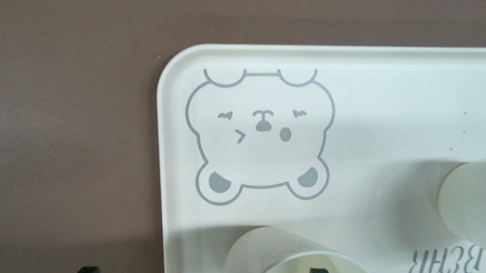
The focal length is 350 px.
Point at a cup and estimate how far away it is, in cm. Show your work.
Position in the image: (477, 191)
Opposite edges: (476, 162), (476, 244)
Size in pixels = 244 - 162 = 82 px
Actual size ≈ 5.6 cm
Distance = focal length × actual size / size in pixels = 350 × 5.6 / 82 = 23.9 cm
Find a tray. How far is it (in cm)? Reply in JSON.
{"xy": [329, 145], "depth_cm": 24.8}
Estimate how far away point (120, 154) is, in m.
0.228
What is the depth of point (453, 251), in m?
0.270
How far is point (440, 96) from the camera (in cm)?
26.0
